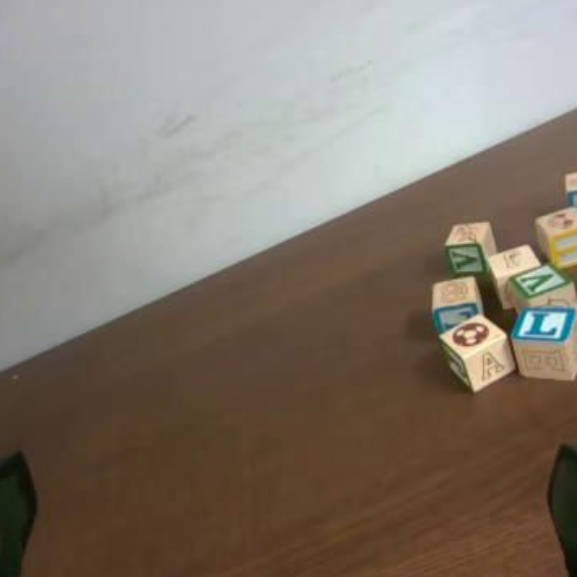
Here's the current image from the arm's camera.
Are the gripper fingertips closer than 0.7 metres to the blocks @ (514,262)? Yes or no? Yes.
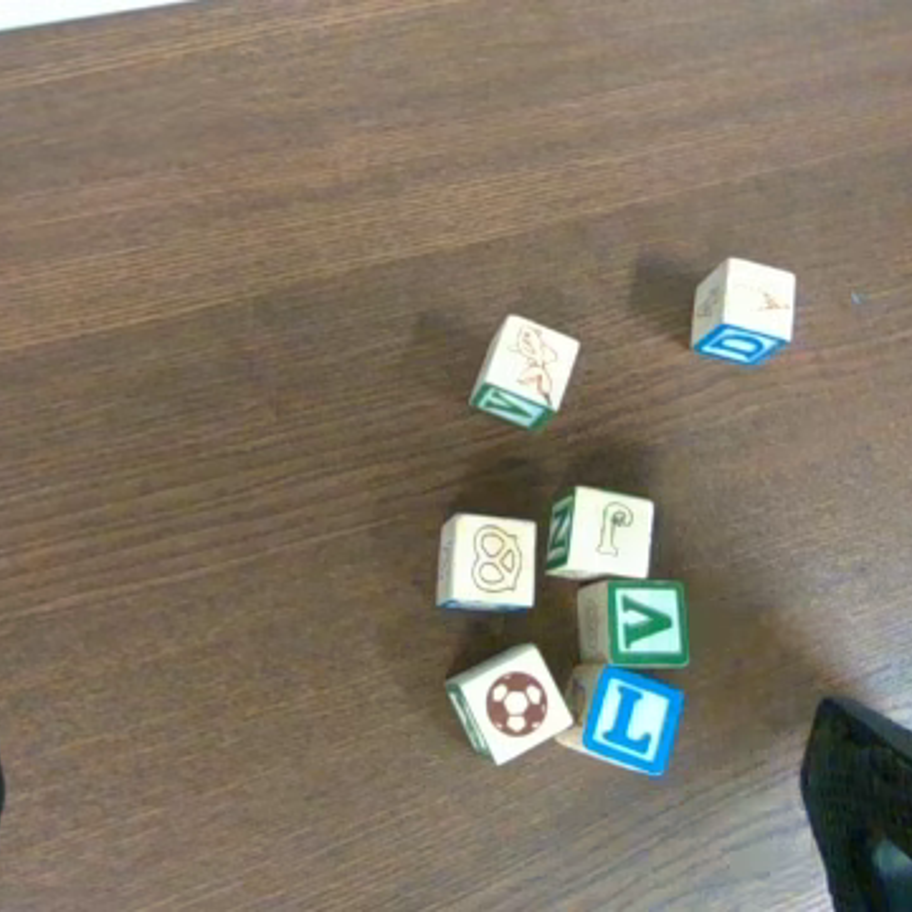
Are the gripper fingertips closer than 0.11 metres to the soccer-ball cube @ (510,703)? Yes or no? No.
